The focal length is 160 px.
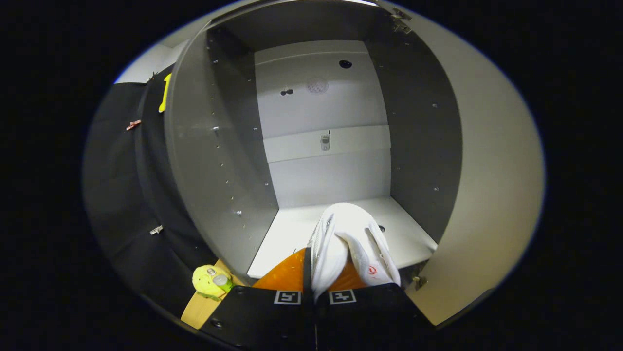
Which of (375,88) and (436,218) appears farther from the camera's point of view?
(375,88)

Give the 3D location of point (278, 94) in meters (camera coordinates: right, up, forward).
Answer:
(-0.094, 0.260, 0.351)

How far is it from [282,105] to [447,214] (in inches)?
17.65

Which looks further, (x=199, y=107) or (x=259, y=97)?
(x=259, y=97)

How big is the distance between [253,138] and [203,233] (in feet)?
0.833

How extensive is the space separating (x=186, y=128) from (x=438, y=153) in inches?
14.04

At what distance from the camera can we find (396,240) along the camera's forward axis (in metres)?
0.254

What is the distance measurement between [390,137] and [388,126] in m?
0.038

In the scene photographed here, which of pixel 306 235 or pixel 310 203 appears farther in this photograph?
pixel 310 203

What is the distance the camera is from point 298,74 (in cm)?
33.1

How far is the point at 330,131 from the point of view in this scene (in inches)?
15.42

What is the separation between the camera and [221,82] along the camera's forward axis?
182 millimetres

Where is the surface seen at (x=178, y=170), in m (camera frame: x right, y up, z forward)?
(-0.140, 0.013, 0.120)

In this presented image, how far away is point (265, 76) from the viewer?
326 mm

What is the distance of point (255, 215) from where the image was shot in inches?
11.66

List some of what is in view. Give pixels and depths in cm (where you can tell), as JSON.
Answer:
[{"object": "cabinet door", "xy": [491, 185]}, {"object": "open shoe cabinet", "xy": [321, 146], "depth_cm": 40.5}]

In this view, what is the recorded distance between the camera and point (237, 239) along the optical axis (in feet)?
0.704

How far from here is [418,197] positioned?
0.286 meters
